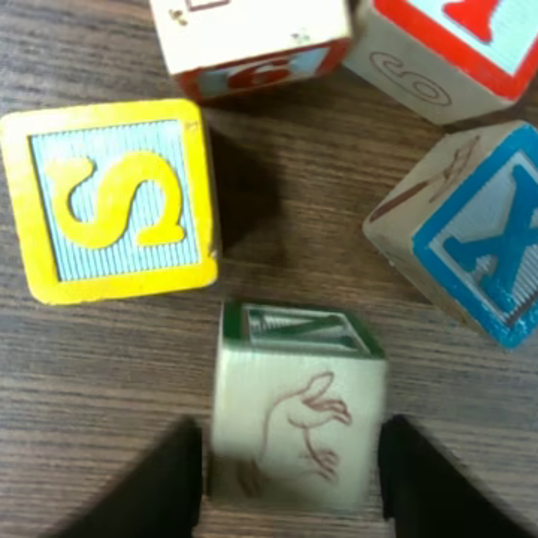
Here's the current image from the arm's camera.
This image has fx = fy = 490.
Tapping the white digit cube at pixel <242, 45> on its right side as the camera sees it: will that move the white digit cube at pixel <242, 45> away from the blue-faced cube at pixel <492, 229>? Yes.
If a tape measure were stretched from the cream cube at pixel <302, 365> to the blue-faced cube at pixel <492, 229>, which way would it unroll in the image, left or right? Right.
